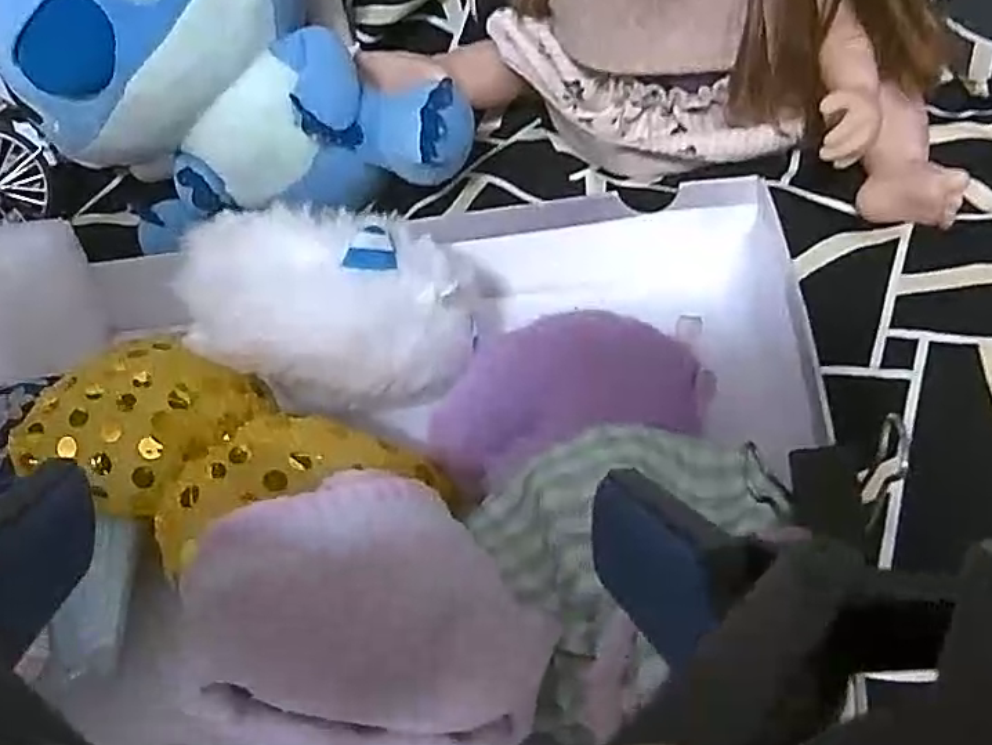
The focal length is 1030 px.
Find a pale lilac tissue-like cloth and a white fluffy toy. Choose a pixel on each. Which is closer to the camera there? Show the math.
Pale lilac tissue-like cloth: at (346, 618), depth ≈ 17.0 cm
White fluffy toy: at (337, 306), depth ≈ 25.6 cm
Depths: 17.0 < 25.6
Closer to the camera: pale lilac tissue-like cloth
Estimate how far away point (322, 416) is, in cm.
26.4
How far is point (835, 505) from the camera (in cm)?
19.5
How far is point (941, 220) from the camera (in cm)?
30.1
